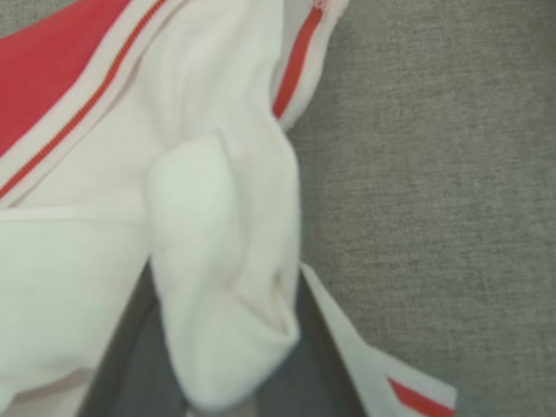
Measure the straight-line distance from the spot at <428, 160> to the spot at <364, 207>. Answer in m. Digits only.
0.023
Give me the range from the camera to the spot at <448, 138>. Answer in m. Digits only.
0.142
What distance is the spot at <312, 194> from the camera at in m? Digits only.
0.141
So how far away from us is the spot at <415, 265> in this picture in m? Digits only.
0.137
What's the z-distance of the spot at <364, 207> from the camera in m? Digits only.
0.140
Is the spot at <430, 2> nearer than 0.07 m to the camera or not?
No.
